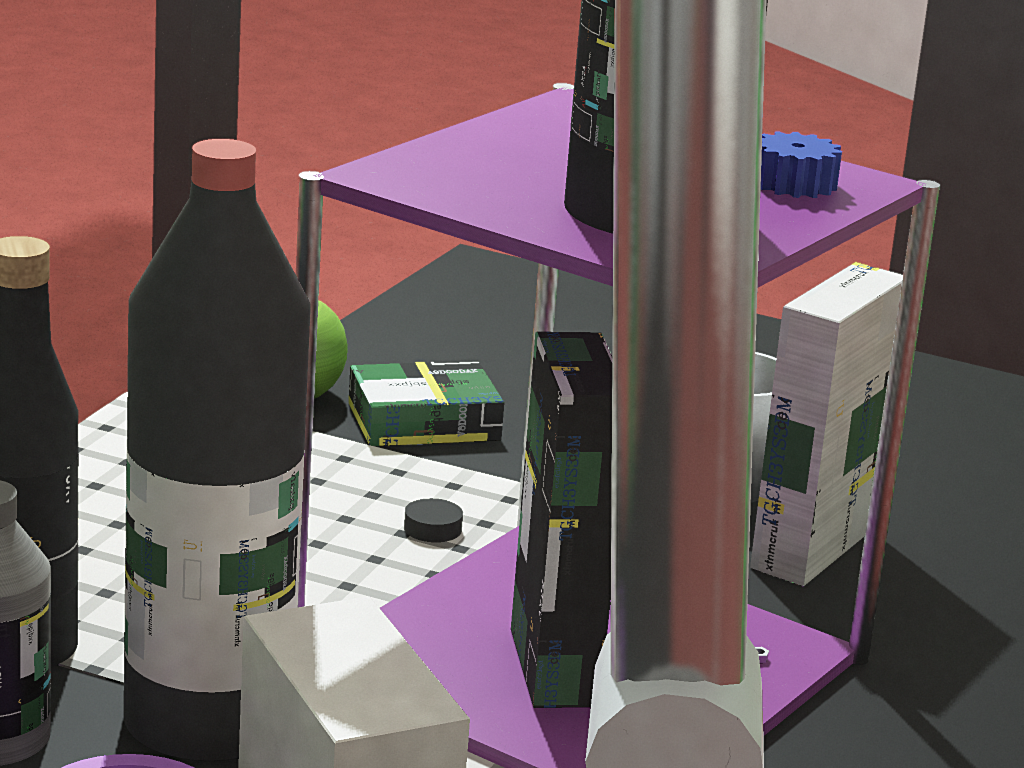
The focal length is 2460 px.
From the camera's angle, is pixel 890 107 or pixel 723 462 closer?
pixel 723 462

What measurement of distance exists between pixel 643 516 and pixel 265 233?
0.32 metres

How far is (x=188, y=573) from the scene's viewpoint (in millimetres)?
1204

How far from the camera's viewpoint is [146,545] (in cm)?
121.0

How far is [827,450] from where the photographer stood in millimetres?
1441

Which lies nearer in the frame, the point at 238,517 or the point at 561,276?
the point at 238,517

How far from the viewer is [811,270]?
13.161ft

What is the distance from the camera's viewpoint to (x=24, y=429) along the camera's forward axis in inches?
49.52

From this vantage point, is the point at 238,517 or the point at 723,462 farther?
the point at 238,517

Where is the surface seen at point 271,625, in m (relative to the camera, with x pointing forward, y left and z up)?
(1.181, 0.116, -0.116)

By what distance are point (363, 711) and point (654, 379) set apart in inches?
11.27

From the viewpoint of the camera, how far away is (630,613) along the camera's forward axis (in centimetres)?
94.8

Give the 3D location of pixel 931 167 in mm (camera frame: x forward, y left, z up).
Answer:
(3485, -595, 307)

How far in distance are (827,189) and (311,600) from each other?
38.8 centimetres

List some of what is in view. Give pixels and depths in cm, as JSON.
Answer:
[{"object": "gear", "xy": [799, 164], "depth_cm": 123.5}, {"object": "cap", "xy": [433, 520], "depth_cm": 148.5}]

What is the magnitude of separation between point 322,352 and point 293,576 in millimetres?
405

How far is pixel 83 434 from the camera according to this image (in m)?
1.59

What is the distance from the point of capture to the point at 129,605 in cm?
123.8
